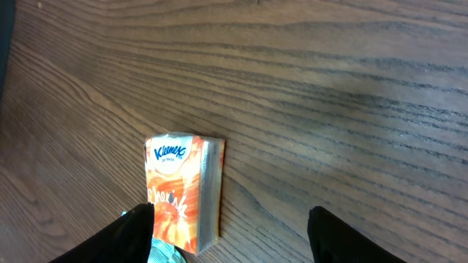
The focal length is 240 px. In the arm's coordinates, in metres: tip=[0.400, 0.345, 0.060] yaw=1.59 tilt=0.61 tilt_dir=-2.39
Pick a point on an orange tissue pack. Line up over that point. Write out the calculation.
Orange tissue pack: at (184, 155)
Going straight down, the gripper lands at: (275, 185)
Offset right in the image ≈ -0.051 m
Offset up in the image ≈ 0.020 m
Image right, in the arm's axes = (cos(yaw), sin(yaw)) = (cos(1.59), sin(1.59)) = (-0.019, 1.000)
Image up, in the arm's axes = (-sin(yaw), cos(yaw)) = (-1.000, -0.019)
Move = offset right * image right + offset up * image up = -0.051 * (-0.019, 1.000) + 0.020 * (-1.000, -0.019) = (-0.019, -0.051) m
New position = tip + move = (0.400, 0.345) + (-0.019, -0.051) = (0.381, 0.294) m
Distance to move = sqrt((-0.019)^2 + (-0.051)^2) = 0.054 m
Lined up before moving (within 0.02 m)? 0.054 >= 0.02, so no
